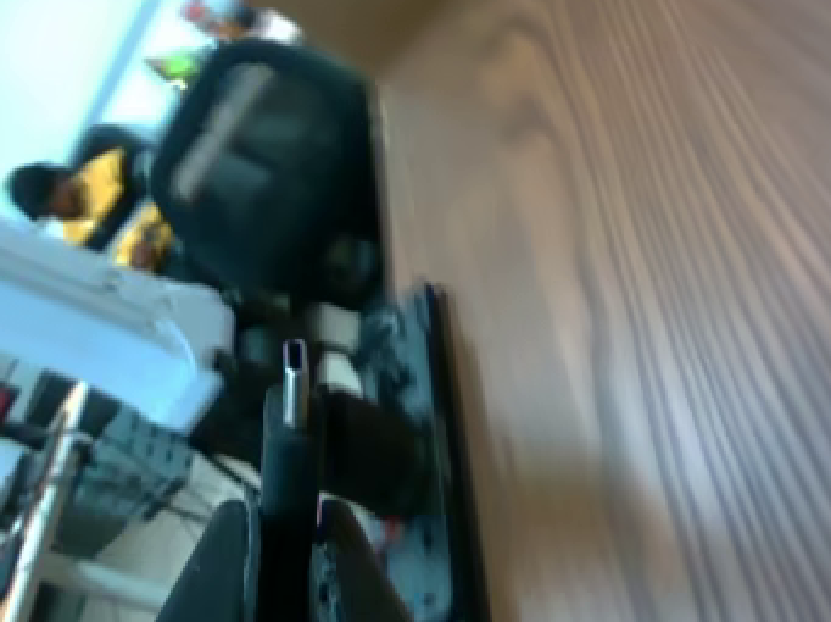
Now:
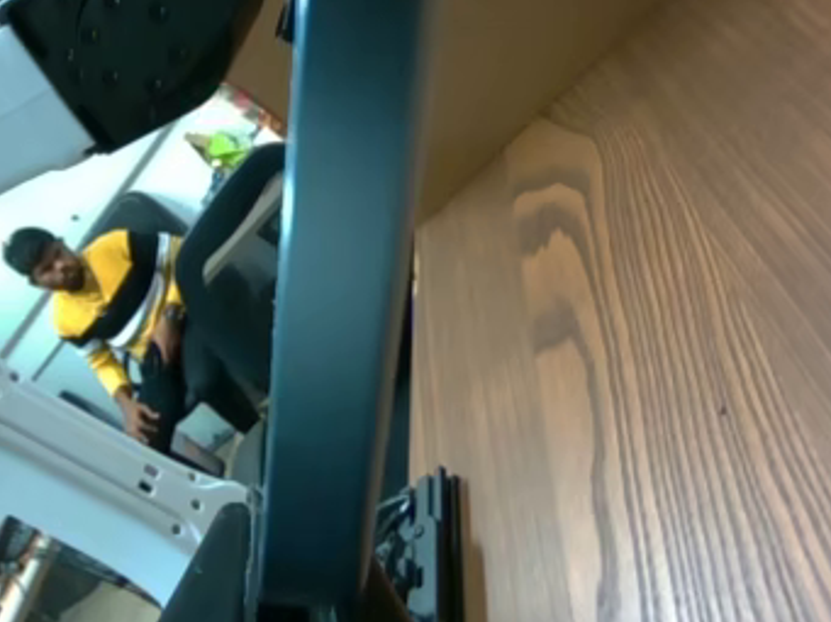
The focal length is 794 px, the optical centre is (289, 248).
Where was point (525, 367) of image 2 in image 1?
[498, 170]
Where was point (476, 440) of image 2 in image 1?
[456, 247]
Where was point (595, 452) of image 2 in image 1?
[576, 224]
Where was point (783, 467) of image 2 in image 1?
[765, 177]
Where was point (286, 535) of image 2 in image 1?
on the gripper
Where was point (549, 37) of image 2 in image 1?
out of view
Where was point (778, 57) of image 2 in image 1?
out of view
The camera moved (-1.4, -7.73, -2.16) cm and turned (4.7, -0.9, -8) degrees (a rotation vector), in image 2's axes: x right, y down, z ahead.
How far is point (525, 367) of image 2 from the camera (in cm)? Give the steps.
Same point in image 1: (498, 170)
Lens distortion: small
Without the rotation = (498, 170) rotated by (-4.7, 0.9, 8) degrees = (515, 266)
Shift in y = 266 - 367 = -101 px
Pixels from centre = 266 - 248 = 18 px
Depth = (focal length × move down - pixels from centre × move ahead) / shift = (794 × (-7.73) - 18 × (-2.16)) / (-101) = (-6137.62 - (-38.88)) / (-101) = -6098.74 / (-101) = 60.4 cm
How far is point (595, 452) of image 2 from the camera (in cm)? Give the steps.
Same point in image 1: (576, 224)
Lens distortion: small
Without the rotation = (576, 224) rotated by (-4.7, 0.9, 8) degrees = (587, 330)
Shift in y = 330 - 452 = -122 px
Pixels from centre = 330 - 248 = 82 px
Depth = (focal length × move down - pixels from centre × move ahead) / shift = (794 × (-7.73) - 82 × (-2.16)) / (-122) = (-6137.62 - (-177.12)) / (-122) = -5960.5 / (-122) = 48.9 cm
